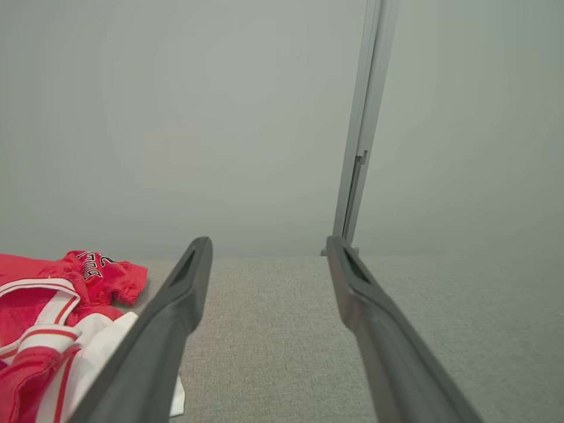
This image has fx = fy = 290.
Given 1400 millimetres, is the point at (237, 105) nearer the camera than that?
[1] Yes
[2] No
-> [1]
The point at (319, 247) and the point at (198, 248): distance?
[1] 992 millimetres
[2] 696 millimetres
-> [2]
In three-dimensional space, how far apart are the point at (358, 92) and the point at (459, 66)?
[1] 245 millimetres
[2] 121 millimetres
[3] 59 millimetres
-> [1]
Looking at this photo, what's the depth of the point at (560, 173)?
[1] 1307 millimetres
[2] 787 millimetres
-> [2]
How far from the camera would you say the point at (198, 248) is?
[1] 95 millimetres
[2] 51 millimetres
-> [1]
